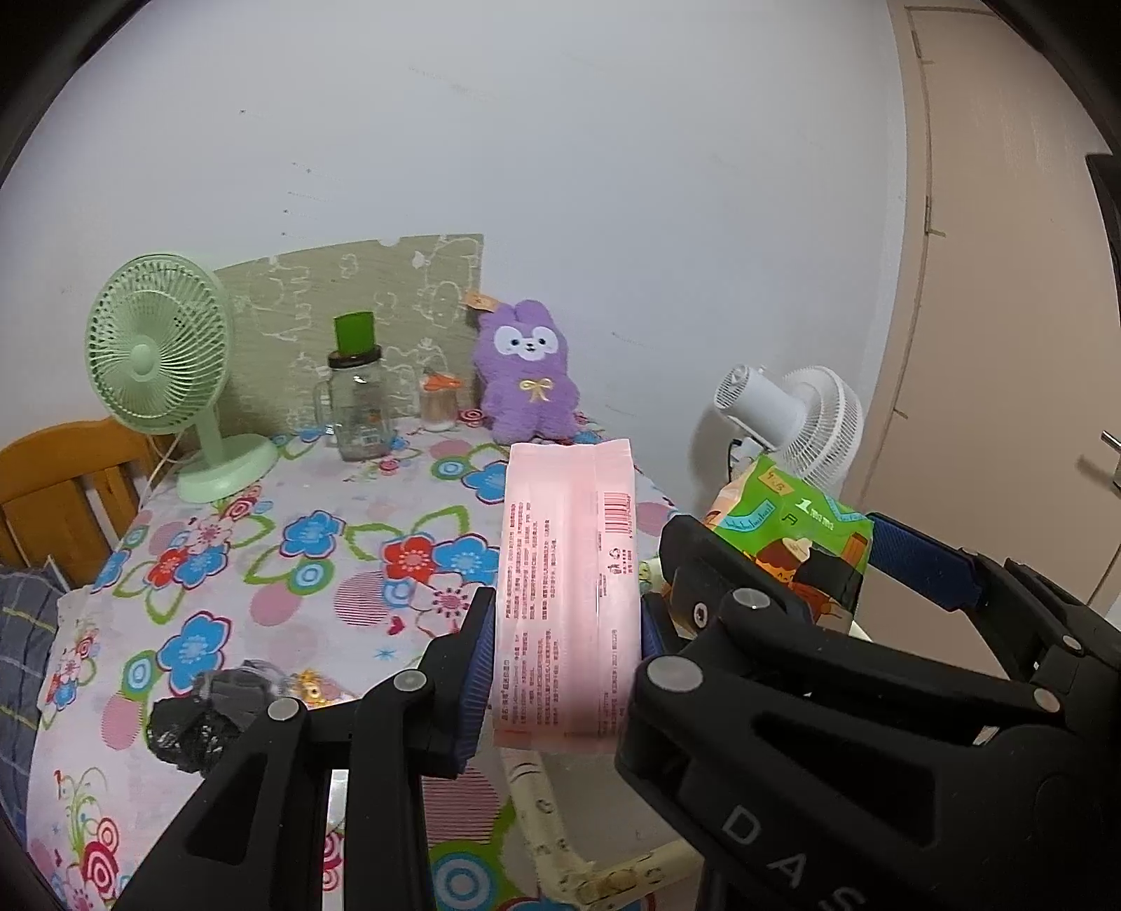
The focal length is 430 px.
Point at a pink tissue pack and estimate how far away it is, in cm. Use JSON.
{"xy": [566, 637], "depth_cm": 10.3}
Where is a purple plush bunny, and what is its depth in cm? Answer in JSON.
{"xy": [531, 396], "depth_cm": 55.6}
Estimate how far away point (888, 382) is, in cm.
89.7
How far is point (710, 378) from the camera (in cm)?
80.8
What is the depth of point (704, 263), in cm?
67.4
